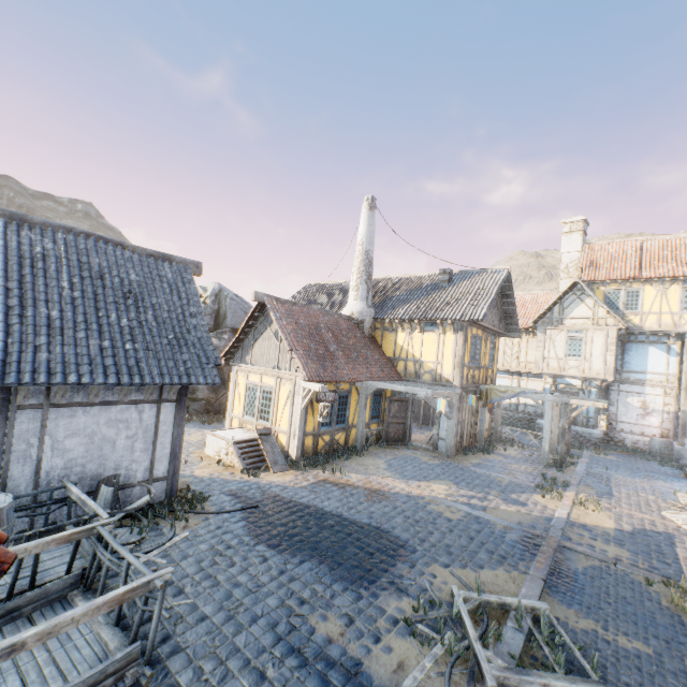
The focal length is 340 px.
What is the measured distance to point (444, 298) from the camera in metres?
16.3

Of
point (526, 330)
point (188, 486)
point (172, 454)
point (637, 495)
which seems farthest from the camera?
point (526, 330)

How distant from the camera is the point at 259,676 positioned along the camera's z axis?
13.4 feet

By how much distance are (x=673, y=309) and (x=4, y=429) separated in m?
27.3

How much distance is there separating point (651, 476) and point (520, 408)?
9.70 metres

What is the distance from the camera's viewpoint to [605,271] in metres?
21.0

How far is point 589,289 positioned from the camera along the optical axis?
69.6 feet

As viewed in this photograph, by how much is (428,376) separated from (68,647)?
1379 cm

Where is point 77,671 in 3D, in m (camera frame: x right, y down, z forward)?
(-2.95, 3.64, 3.81)

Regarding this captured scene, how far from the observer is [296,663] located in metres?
4.30

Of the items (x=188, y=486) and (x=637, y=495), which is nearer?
(x=188, y=486)

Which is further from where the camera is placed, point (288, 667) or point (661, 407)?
point (661, 407)

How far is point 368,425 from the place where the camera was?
49.3ft

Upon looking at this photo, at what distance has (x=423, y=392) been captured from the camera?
12.3 metres

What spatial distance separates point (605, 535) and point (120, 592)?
10.6 metres

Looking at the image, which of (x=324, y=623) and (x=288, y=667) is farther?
(x=324, y=623)

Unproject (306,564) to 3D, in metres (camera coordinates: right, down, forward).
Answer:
(-0.68, 4.07, 6.34)

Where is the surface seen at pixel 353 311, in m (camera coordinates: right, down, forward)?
(0.50, -1.57, 17.00)

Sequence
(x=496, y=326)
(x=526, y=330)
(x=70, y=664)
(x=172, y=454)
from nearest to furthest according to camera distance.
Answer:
(x=70, y=664) < (x=172, y=454) < (x=496, y=326) < (x=526, y=330)

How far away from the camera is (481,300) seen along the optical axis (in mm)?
15031

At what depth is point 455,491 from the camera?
10.8m

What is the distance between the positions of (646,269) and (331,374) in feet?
65.9

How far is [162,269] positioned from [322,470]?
7739mm
